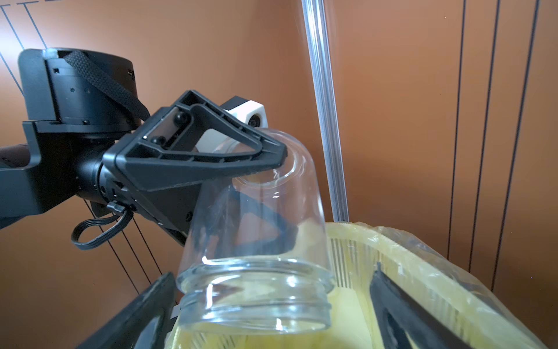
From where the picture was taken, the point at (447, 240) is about 16.9 in away.
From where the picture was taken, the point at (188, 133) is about 4.8 in away.
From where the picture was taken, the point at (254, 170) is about 4.1 in away.
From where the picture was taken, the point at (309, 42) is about 23.3 in away.
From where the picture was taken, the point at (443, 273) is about 7.0 in away.
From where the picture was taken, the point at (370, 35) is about 17.5 in away.
